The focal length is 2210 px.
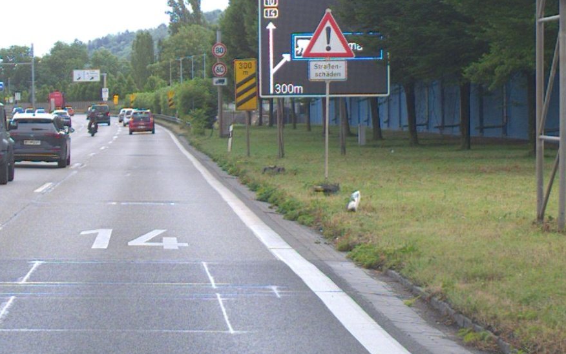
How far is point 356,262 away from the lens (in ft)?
72.6

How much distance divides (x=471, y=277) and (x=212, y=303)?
8.29ft

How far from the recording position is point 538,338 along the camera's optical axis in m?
14.0

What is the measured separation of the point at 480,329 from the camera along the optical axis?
1590 centimetres

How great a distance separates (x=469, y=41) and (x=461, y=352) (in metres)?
41.0

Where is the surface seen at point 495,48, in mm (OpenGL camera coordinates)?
(5260, 3168, -55159)

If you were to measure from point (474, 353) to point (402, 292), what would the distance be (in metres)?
4.45

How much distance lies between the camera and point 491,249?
21.3 metres

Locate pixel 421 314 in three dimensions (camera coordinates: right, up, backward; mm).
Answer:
(1037, -1027, -16712)

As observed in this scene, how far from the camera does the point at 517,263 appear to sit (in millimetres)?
19396

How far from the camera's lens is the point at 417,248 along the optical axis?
21934 millimetres

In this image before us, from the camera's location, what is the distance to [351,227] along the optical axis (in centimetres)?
2698

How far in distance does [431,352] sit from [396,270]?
23.2ft

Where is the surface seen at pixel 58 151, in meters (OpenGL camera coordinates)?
(-5.85, 0.67, -57.43)

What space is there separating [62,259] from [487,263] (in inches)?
182

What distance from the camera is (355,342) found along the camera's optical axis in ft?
47.9

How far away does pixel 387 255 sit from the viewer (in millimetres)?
21821
